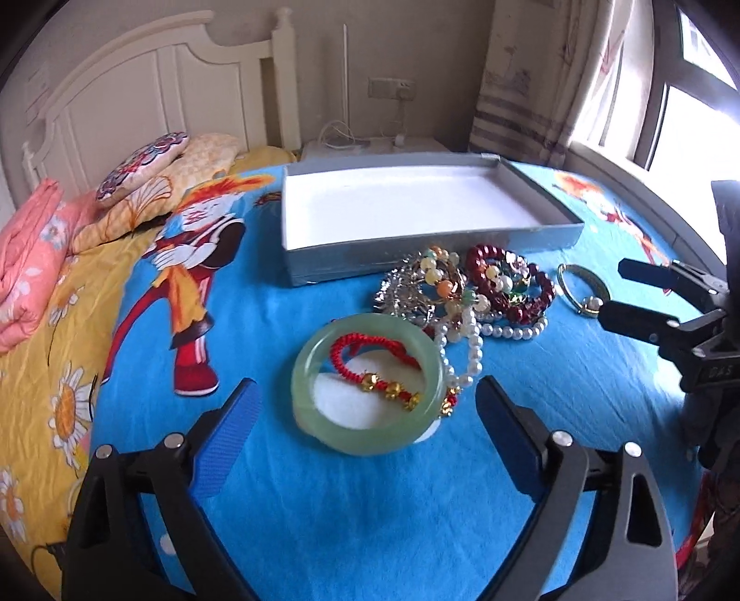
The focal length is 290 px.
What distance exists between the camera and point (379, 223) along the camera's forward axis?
0.252 meters

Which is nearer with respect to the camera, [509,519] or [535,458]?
[535,458]

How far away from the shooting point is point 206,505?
0.329 ft

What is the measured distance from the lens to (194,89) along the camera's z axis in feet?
2.131

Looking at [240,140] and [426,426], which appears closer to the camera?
[426,426]

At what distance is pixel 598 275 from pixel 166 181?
2.947 feet

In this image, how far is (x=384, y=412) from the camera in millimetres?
142

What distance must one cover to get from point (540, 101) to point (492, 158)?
1.887 feet

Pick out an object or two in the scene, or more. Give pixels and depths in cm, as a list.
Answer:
- blue bedspread [370, 518]: 10.5 cm

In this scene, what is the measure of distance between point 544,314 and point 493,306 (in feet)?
0.143

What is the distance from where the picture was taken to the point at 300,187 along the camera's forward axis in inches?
11.62

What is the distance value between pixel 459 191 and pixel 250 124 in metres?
0.898

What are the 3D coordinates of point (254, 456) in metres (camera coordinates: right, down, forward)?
(-0.058, 0.078, 0.122)

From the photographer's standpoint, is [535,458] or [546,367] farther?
[546,367]

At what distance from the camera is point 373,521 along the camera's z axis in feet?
0.341

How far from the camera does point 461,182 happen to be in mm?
327

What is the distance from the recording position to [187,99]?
0.668 m

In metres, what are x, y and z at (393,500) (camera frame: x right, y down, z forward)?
(0.012, 0.092, 0.111)
